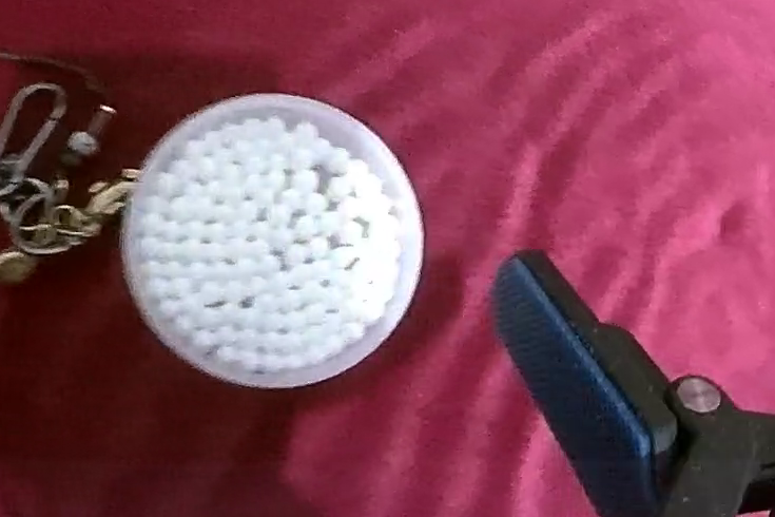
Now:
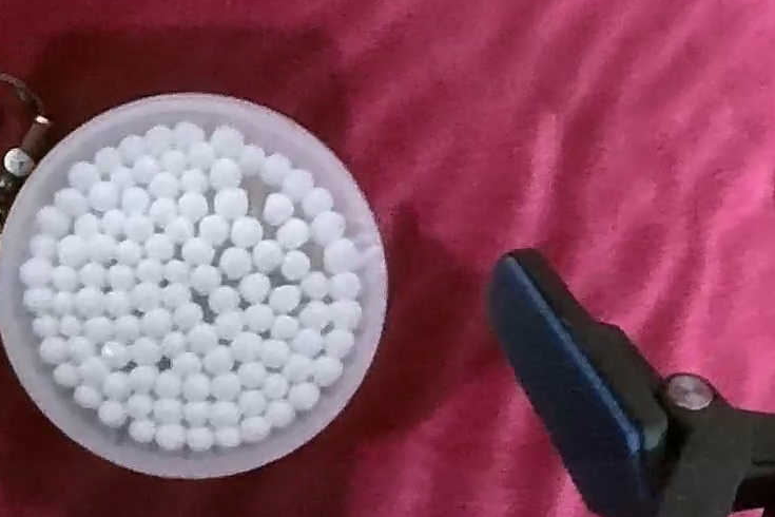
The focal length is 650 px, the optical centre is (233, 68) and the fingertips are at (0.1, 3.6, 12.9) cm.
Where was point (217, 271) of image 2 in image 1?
[291, 232]
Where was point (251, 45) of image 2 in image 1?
[291, 62]
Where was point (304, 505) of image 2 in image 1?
[312, 457]
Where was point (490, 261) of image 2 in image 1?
[482, 262]
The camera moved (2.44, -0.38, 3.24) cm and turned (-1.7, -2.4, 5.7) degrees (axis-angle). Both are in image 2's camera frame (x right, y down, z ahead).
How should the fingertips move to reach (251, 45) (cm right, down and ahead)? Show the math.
Match in image 1: (291, 62)
Lens distortion: small
Without the rotation = (291, 62) rotated by (1.7, 2.4, -5.7) degrees = (317, 36)
Parallax in x = 317 - 251 = 66 px
Pixels from centre = 317 - 233 = 84 px
Depth = (focal length * move right - pixels from centre * move ahead) / parallax = (650 * 2.44 - 84 * 3.24) / 66 = (1586 - 272.16) / 66 = 1313.84 / 66 = 19.9 cm
Right of the camera = (x - centre x) * depth / focal length = (251 - 233) * 19.9 / 650 = 0.6 cm
Down from the camera = (y - centre y) * depth / focal length = (45 - 68) * 19.9 / 650 = -0.7 cm
Offset = (right, down, depth) - fingertips = (0.6, -0.7, 19.9) - (0.1, 3.6, 12.9) = (0.5, -4.3, 7.0) cm
Is that point where the fingertips would close? no
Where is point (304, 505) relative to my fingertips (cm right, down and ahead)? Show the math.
Match in image 1: (312, 457)
Lens distortion: too large to triangulate
Depth ~ 14.6 cm
Right of the camera ~ 1.9 cm
Down from the camera ~ 11.8 cm
Offset = (right, down, depth) - fingertips = (1.9, 11.8, 14.6) - (0.1, 3.6, 12.9) = (1.8, 8.2, 1.7) cm
Is that point where the fingertips would close? no
